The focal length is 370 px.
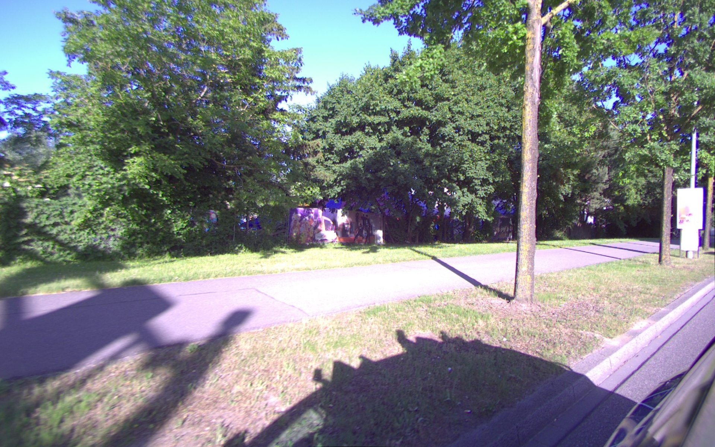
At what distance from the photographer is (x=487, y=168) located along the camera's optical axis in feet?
62.0

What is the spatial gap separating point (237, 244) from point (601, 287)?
11.8 metres

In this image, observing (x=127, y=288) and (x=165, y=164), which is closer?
(x=127, y=288)

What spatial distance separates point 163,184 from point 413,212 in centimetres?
1557

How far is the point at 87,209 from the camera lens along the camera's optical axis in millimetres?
11236

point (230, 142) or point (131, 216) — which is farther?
point (230, 142)

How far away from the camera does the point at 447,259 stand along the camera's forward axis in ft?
36.0

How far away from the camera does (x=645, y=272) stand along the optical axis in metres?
9.71

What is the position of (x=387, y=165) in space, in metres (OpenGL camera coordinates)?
(1.69, 2.52, -18.13)

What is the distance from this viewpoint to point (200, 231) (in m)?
13.7

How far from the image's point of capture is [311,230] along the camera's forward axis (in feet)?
61.7

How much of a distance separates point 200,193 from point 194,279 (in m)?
8.02

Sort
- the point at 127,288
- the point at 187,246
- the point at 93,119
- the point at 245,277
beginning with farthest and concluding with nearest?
the point at 187,246, the point at 93,119, the point at 245,277, the point at 127,288

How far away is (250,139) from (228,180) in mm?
1786

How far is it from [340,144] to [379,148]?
297 cm

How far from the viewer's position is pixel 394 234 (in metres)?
22.6

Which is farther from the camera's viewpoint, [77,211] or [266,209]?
[266,209]

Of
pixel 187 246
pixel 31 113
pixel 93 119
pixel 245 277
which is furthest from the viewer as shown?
pixel 31 113

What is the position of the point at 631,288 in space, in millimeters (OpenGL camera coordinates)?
(5695, -1355, -7566)

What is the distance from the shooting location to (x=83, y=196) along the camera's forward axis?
10.7m

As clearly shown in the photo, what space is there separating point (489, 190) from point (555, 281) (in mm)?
11551

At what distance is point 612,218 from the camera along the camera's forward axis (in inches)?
1672

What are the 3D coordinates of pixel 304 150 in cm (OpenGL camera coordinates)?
(-211, 285, -1601)
